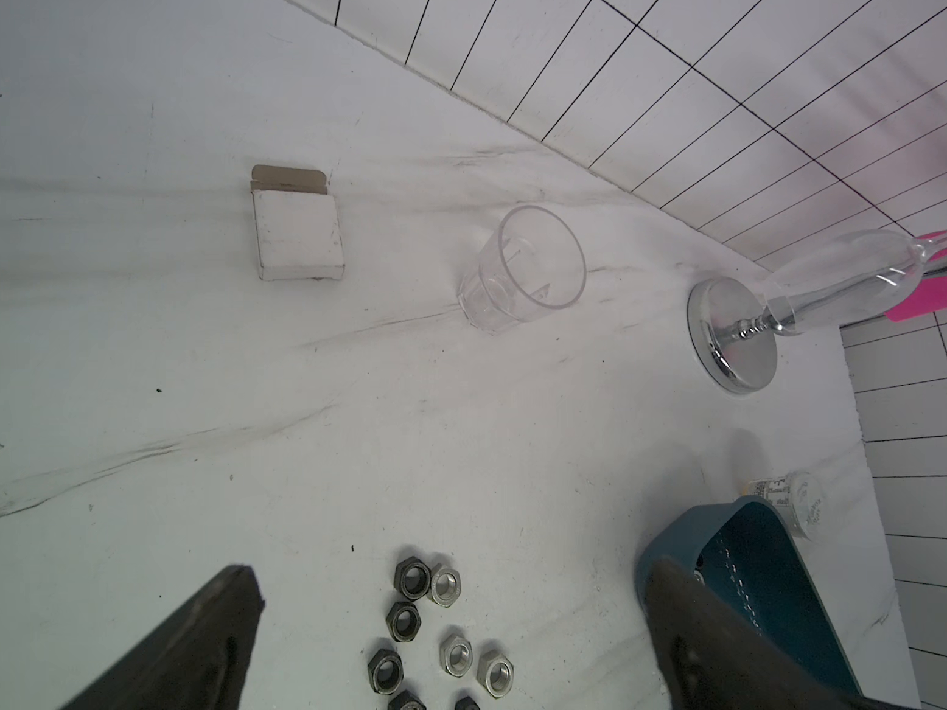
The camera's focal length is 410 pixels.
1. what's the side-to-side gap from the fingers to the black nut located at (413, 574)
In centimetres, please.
1.6 cm to the left
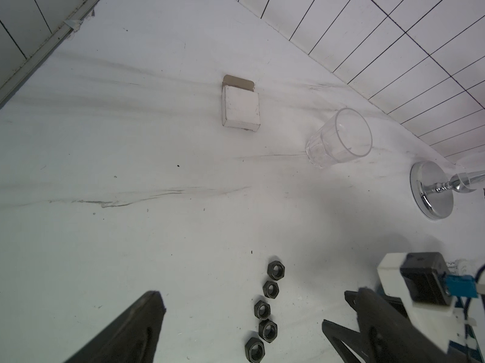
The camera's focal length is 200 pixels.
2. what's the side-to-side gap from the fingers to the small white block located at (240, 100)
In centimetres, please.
1.7 cm to the left
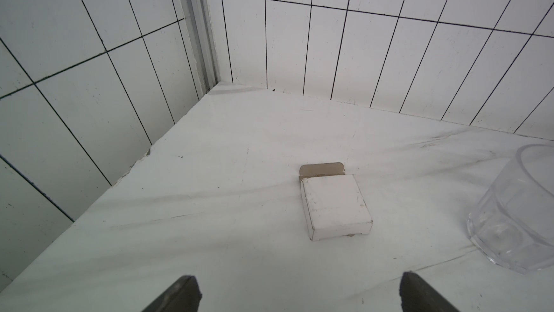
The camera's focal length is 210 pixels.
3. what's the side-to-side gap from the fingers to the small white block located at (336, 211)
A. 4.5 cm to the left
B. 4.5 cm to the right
B
